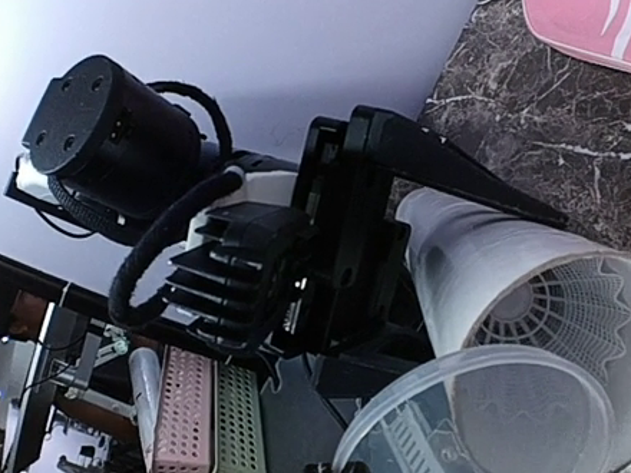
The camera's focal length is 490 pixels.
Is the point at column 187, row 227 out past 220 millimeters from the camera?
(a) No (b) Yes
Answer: a
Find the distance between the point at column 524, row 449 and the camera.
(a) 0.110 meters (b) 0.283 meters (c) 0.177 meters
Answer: a
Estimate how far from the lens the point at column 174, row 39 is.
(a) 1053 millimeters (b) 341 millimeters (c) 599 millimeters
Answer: c
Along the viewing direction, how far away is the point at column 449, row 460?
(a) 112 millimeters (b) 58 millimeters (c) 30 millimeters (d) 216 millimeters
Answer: a
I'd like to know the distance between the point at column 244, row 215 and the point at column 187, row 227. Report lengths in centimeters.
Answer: 1.5 centimeters
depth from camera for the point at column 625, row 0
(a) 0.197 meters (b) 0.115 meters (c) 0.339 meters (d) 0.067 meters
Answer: c
